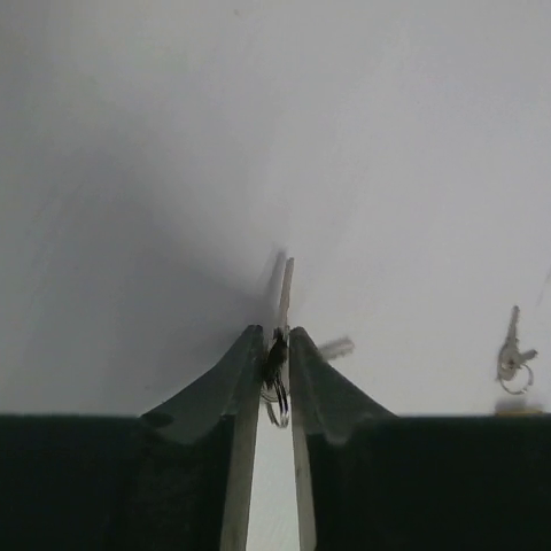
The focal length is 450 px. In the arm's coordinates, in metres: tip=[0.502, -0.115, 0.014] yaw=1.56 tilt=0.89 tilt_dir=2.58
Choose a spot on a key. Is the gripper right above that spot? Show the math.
Key: pixel (284, 294)
Where the gripper would land: (272, 337)
Error right in the picture ≈ 0.007 m
Error up in the picture ≈ 0.013 m
Picture right, in the arm's axes = (cos(yaw), sin(yaw)) = (cos(1.56), sin(1.56)) = (0.011, 1.000)
Picture up, in the arm's axes = (-sin(yaw), cos(yaw)) = (-1.000, 0.011)
Move = error right × picture right + error up × picture up = 0.007 × (0.011, 1.000) + 0.013 × (-1.000, 0.011) = (-0.013, 0.007) m
Goal = tip + move = (0.502, -0.115) + (-0.013, 0.007) = (0.489, -0.108) m
Length of the move = √((-0.013)² + 0.007²) = 0.015 m
Lined up (within 0.02 m)? 0.015 < 0.02, so yes
